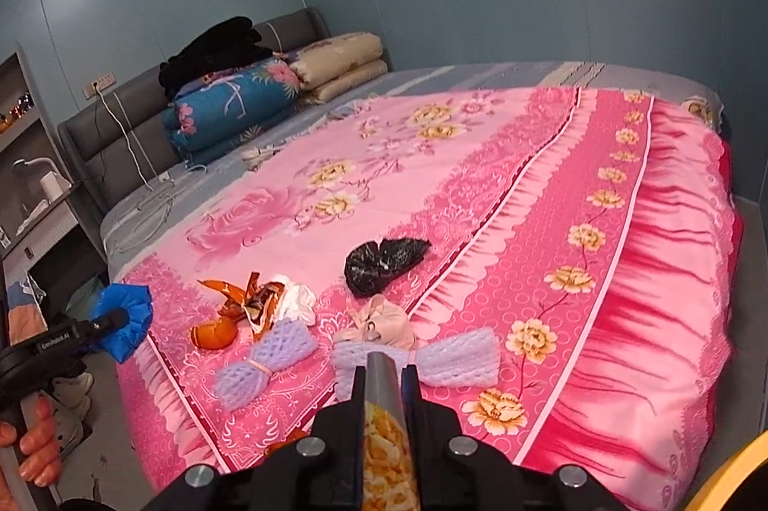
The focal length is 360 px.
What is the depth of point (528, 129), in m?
0.66
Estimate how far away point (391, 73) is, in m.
1.86
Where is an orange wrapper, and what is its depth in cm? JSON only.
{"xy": [252, 297], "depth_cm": 44.6}
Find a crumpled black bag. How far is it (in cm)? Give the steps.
Location: (383, 265)
Endpoints: (373, 241), (397, 277)
Apparent size = sqrt((397 - 373)^2 + (277 - 241)^2) = 43 px
True size ≈ 5.3 cm
Distance from the camera = focal length * true size / apparent size = 360 * 5.3 / 43 = 44.4 cm
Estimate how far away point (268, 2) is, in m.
1.78
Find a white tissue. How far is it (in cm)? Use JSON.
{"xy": [298, 300], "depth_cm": 43.0}
